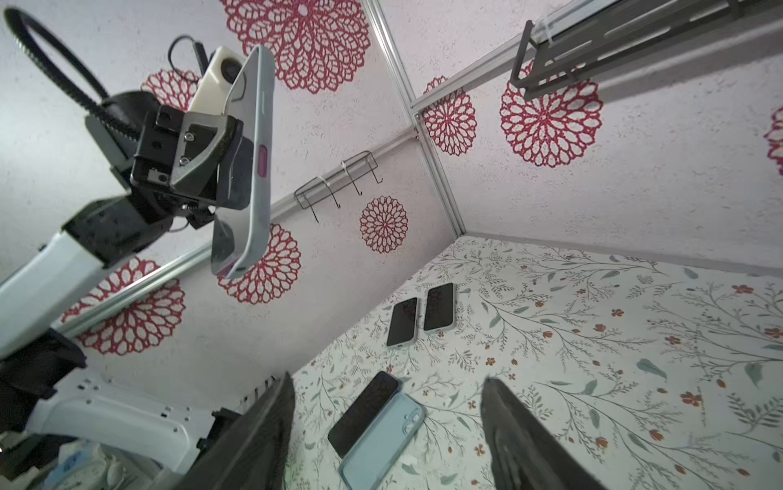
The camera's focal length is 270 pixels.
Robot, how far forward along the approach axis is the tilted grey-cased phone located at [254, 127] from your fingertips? 12.6 centimeters
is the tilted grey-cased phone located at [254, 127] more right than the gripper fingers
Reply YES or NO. NO
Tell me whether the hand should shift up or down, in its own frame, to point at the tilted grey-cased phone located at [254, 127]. up
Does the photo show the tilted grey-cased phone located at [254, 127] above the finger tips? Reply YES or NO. YES
